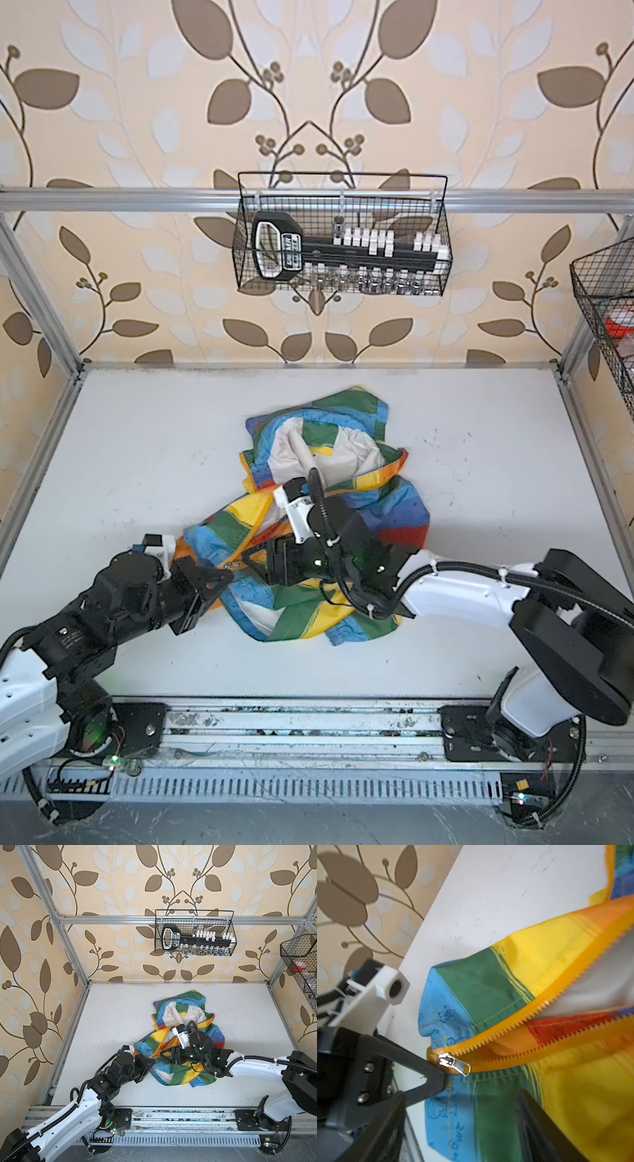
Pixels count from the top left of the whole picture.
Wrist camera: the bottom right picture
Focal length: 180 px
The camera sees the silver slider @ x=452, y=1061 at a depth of 0.152 meters.
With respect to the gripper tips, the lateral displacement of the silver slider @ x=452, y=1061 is 0.006 meters left.
